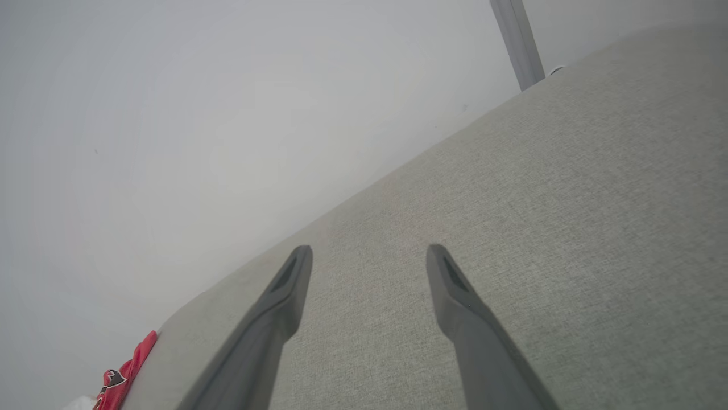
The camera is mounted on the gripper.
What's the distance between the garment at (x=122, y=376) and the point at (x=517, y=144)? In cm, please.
Just about 74.5 centimeters.

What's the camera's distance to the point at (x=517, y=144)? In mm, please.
Approximately 294 millimeters.

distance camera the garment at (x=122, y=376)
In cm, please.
Roughly 49.5 centimeters from the viewpoint.

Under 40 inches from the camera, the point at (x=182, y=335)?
yes

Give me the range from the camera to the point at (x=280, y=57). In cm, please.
The point at (x=280, y=57) sits about 48.8 centimeters away.

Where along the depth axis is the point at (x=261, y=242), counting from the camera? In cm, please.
70.2 centimeters.

